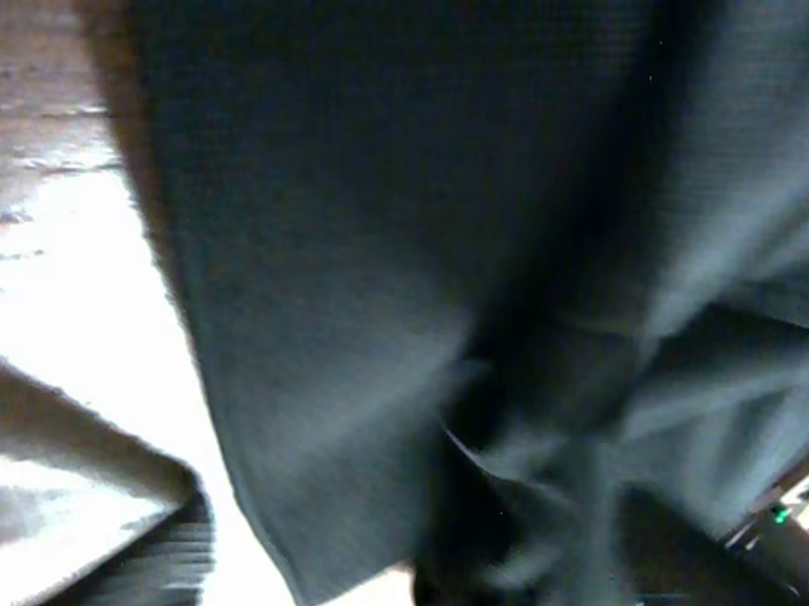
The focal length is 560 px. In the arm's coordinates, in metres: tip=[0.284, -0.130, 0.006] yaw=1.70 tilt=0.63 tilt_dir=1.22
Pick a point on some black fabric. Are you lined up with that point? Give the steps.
Black fabric: pixel (494, 205)
Where the gripper would land if it went straight down: (366, 446)
Gap right in the image ≈ 0.023 m
Gap up in the image ≈ 0.045 m
Image right, in the arm's axes = (cos(yaw), sin(yaw)) = (cos(1.70), sin(1.70)) = (-0.129, 0.992)
Image up, in the arm's axes = (-sin(yaw), cos(yaw)) = (-0.992, -0.129)
Move = gap right · image right + gap up · image up = 0.023 · (-0.129, 0.992) + 0.045 · (-0.992, -0.129) = (-0.048, 0.017) m
Goal = tip + move = (0.284, -0.130) + (-0.048, 0.017) = (0.236, -0.113) m
Distance to move = √((-0.048)² + 0.017²) = 0.051 m
Lined up (within 0.02 m)? 0.051 ≥ 0.02, so no
